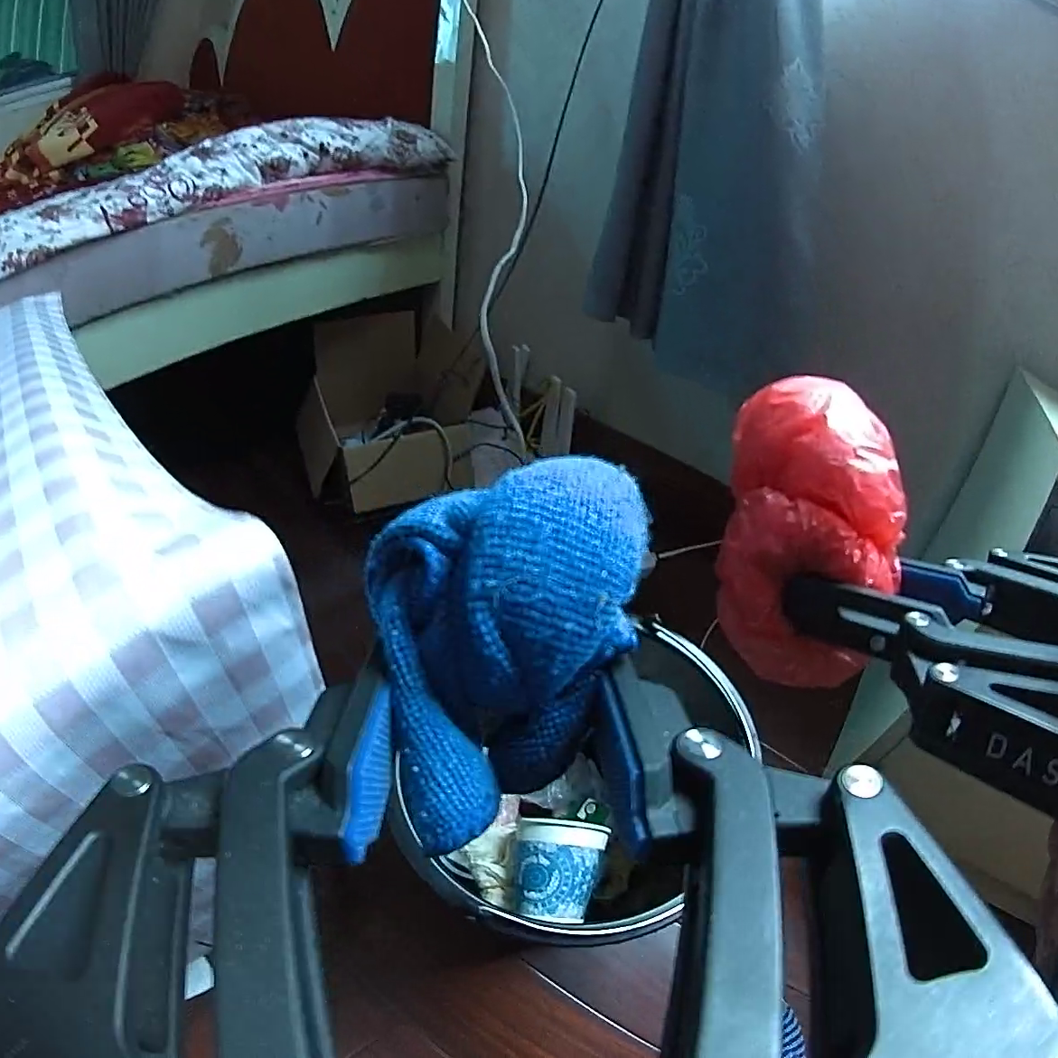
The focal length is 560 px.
### From the camera's viewpoint, does the red bag at (810, 517) sit closer or farther than the cardboard box at (377, 444)?
Closer

### Compared with the paper cup, which side is the cardboard box at (377, 444) on in the image, left or right?
Left

### Seen in the photo, is the crumpled blue knitted cloth at (512, 607) positioned left or right of the round black trash bin at (729, 706)?
Left

### To put the red bag at (810, 517) where the paper cup is, should it go right or left in the photo?
Left

### in the photo, does the red bag at (810, 517) have to go down or up to get to the round black trash bin at (729, 706)?
Down

### For moving the paper cup to the red bag at (810, 517), state the direction in the image: up or down.
Up

### To get to the cardboard box at (377, 444), what vertical direction in the photo does the paper cup need to move in?
Up

